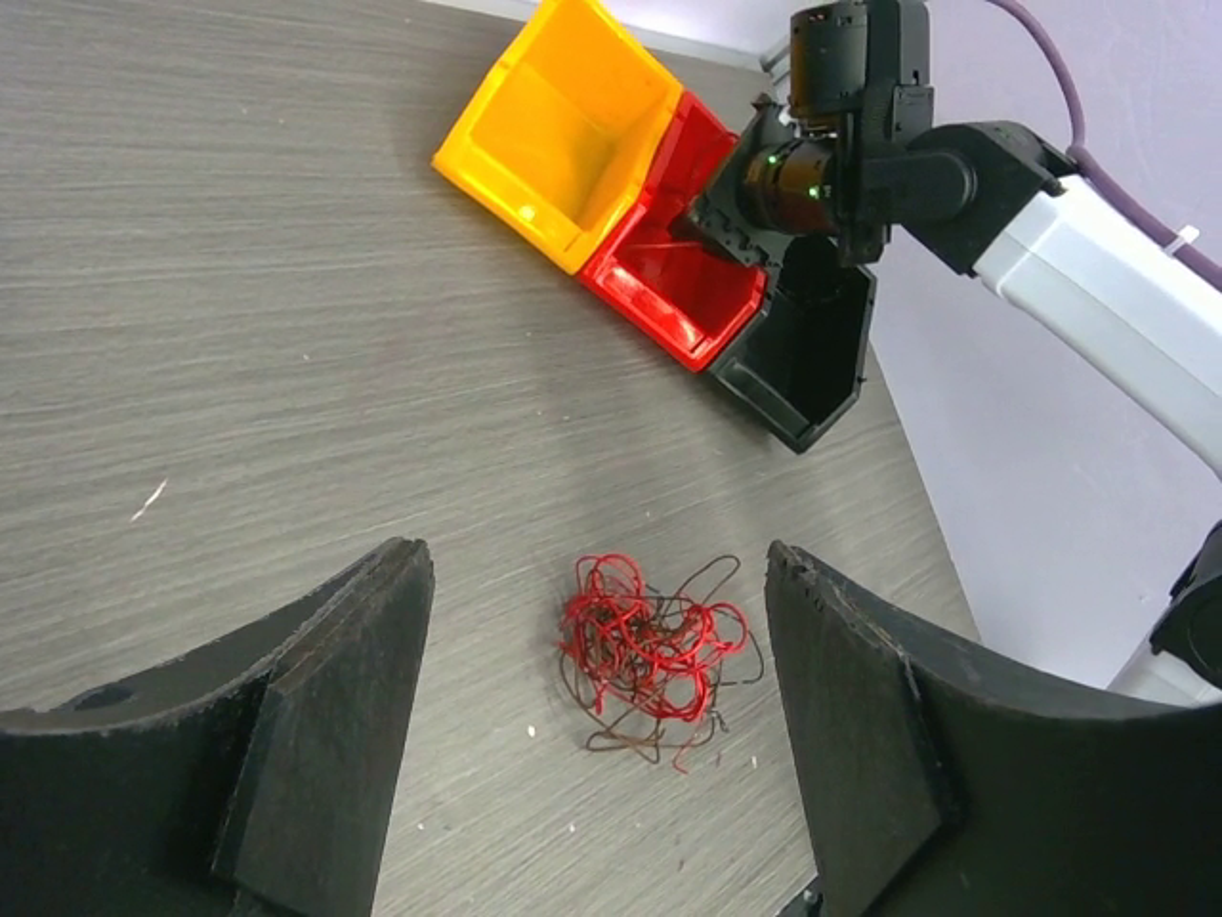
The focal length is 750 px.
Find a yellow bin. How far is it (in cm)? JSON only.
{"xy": [554, 144], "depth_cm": 59.1}
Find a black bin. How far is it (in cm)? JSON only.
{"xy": [795, 362], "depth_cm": 68.4}
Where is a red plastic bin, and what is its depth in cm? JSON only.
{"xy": [680, 281], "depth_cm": 61.3}
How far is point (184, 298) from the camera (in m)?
0.393
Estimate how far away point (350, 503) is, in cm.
41.6
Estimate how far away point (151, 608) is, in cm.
34.6
